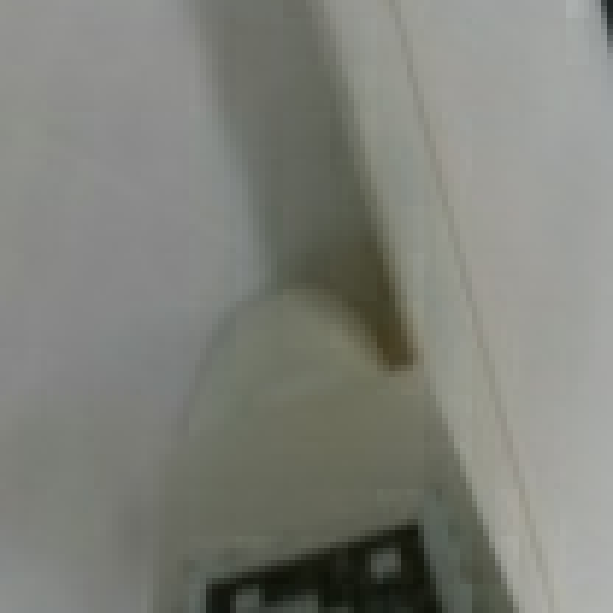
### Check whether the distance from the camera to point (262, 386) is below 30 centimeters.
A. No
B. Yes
B.

